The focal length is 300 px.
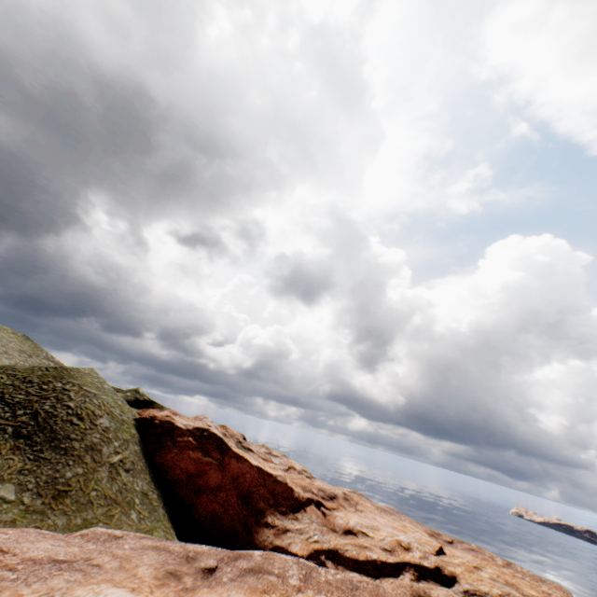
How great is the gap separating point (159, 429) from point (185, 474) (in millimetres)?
6281

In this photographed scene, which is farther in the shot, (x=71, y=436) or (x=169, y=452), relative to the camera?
(x=169, y=452)

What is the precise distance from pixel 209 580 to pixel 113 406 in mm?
23092

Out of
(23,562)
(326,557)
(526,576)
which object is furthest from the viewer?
(526,576)

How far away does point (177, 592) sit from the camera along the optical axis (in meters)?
18.6

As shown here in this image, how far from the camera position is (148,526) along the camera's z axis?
87.6ft

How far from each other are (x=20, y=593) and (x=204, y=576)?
1067cm

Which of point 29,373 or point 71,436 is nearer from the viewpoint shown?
point 71,436

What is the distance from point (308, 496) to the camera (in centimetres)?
4234

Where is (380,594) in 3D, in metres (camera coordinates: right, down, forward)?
(6.22, 22.56, 22.73)

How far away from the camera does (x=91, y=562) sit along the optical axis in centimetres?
1781

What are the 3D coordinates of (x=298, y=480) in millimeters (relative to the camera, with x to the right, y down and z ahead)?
(-74, 28829, 47188)

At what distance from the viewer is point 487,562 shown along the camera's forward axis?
48406 mm

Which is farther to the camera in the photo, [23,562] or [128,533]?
[128,533]

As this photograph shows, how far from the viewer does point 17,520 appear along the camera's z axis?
20.1m

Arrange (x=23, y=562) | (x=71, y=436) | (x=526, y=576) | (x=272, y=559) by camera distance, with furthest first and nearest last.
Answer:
(x=526, y=576), (x=71, y=436), (x=272, y=559), (x=23, y=562)

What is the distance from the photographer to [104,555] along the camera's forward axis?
18.9m

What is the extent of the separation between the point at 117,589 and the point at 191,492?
62.9 ft

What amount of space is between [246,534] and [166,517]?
908cm

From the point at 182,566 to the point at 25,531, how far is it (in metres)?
10.1

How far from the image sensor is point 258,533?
33188mm

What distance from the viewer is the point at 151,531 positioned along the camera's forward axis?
26.4 m

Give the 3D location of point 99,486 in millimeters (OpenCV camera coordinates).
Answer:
(-17420, 16441, 26109)
